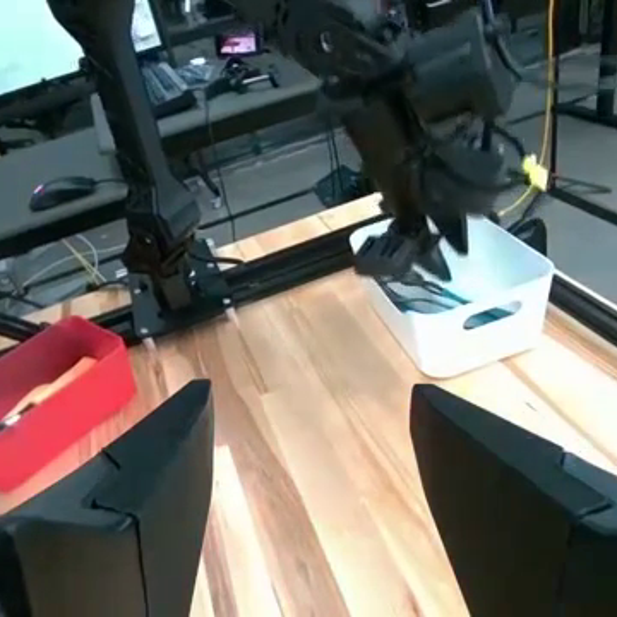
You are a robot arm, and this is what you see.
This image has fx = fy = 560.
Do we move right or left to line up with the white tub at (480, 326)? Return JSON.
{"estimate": "right"}
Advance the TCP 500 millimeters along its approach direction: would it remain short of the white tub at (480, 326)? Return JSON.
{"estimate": false}
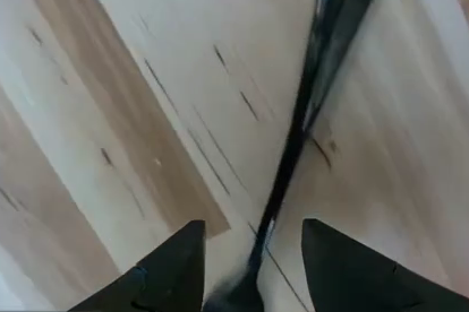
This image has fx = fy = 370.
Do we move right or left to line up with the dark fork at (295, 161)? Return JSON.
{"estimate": "right"}
